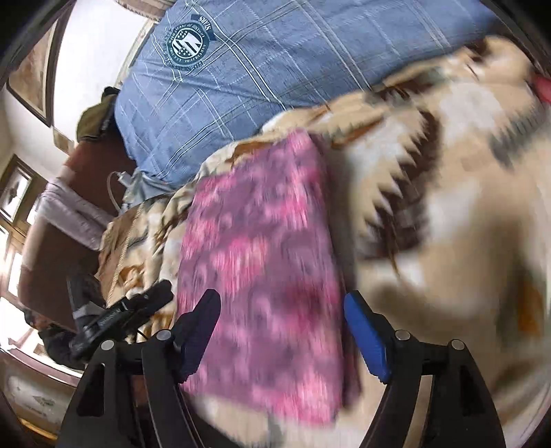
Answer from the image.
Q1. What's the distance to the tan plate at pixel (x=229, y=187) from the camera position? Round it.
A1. No tan plate in view.

